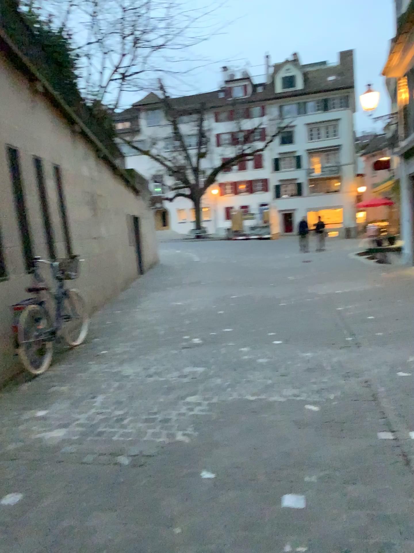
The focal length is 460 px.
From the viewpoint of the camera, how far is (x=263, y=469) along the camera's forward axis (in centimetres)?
262

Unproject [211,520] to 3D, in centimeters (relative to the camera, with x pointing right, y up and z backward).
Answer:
(2, -119, -218)

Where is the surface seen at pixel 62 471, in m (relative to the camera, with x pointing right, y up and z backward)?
(-0.84, -1.17, -2.67)

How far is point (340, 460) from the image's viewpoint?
106 inches

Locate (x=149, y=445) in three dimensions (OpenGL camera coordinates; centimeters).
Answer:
(-37, -113, -297)

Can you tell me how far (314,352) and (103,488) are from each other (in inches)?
116

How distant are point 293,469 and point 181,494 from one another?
2.19ft

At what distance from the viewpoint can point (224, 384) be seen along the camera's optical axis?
13.2 ft

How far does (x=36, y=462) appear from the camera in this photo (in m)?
2.77

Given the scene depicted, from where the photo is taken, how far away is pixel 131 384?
13.5 feet

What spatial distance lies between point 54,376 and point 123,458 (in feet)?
6.24

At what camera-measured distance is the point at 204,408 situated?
11.6 ft

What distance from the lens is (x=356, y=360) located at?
4.55m

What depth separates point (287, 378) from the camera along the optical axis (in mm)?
4152

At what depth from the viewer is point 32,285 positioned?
4.82 m

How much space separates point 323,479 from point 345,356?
234 centimetres
